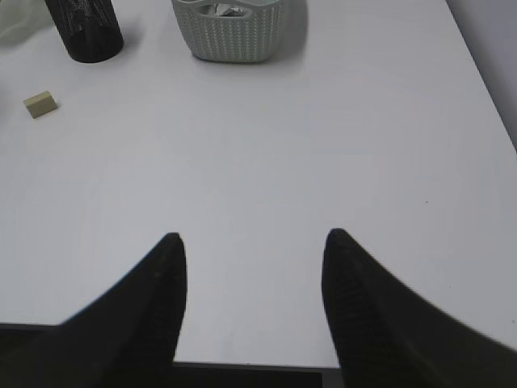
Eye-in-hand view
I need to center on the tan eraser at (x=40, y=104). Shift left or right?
left
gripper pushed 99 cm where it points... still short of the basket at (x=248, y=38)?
no
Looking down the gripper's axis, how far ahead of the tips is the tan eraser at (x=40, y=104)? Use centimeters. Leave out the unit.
37.2
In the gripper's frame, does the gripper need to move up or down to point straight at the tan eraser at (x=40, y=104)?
down
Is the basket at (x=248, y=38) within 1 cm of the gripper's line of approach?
no
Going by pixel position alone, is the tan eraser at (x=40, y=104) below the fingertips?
no
